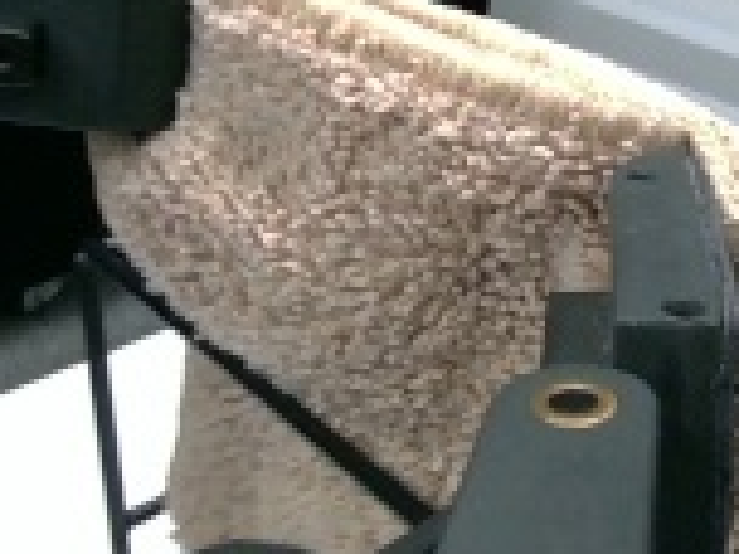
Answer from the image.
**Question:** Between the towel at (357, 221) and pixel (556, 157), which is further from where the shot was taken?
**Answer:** I think the towel at (357, 221).

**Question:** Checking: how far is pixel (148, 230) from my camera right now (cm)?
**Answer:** Somewhere near 18 cm.

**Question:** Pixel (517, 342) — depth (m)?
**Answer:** Its depth is about 0.13 m.

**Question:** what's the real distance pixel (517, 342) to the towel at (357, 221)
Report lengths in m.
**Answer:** Approximately 0.03 m.

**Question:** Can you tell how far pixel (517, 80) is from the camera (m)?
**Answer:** About 0.12 m from the camera.

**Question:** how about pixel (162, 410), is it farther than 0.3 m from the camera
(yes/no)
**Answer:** yes

